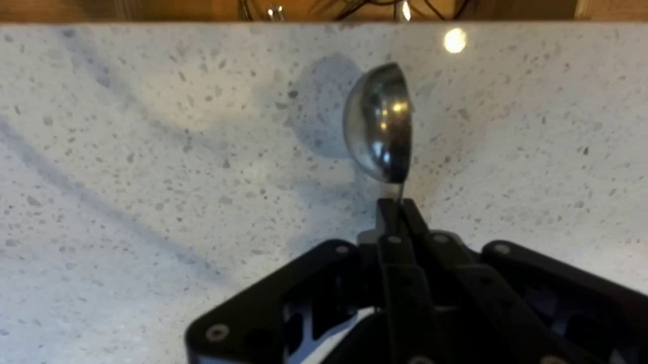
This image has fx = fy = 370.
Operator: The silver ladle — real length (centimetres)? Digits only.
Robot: 4.2
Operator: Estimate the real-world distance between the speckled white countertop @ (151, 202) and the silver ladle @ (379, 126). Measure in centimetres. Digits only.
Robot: 9.6
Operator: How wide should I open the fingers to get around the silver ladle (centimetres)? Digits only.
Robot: 2.6
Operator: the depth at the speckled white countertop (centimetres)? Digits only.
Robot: 15.1
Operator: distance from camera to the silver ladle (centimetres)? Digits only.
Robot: 13.0
